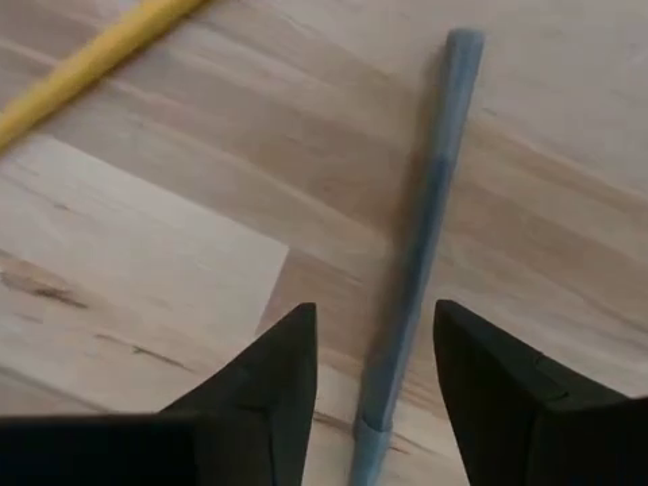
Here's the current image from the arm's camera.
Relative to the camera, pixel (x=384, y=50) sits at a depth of 10 cm.
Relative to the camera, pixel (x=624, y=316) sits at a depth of 11 cm.
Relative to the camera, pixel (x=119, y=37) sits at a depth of 11 cm.
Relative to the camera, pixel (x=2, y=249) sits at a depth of 14 cm.
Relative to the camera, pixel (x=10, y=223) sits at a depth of 14 cm.
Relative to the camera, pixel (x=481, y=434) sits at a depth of 8 cm.
